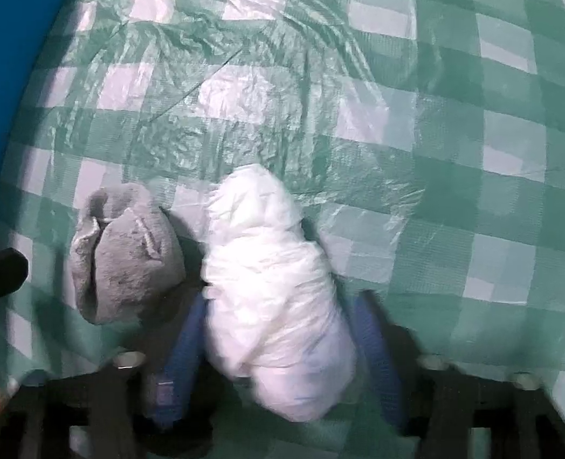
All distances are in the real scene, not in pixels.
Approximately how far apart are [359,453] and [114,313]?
130 millimetres

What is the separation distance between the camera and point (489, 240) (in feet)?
0.41

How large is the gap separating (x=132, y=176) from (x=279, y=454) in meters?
0.16

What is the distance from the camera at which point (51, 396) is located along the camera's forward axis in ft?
0.21

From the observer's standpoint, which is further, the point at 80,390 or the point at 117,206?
the point at 117,206

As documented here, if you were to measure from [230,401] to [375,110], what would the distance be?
152mm

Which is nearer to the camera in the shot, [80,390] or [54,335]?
[80,390]

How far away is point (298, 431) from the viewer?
13.9 cm

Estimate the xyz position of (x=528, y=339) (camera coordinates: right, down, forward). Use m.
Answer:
(0.116, 0.053, 0.119)

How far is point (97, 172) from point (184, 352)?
0.12m

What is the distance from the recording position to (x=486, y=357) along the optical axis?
0.12 metres

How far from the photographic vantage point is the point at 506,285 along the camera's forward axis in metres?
0.12

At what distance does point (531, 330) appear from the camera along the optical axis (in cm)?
11.9

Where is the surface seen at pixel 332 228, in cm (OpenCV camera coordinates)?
(2.1, 0.0, 13.9)

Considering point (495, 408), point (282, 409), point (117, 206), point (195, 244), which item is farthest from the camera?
point (195, 244)

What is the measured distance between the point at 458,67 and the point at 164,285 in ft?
0.53

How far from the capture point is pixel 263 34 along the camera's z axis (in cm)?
14.6

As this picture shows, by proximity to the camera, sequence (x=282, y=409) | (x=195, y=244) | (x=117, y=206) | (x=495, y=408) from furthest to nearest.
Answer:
1. (x=195, y=244)
2. (x=117, y=206)
3. (x=282, y=409)
4. (x=495, y=408)

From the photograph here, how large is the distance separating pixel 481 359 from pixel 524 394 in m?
0.07

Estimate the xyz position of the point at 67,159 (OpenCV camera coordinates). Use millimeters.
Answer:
(-129, -41, 167)

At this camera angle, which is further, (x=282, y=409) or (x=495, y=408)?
(x=282, y=409)

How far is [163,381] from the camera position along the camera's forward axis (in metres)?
0.07

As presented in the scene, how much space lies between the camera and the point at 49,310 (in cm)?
16.8
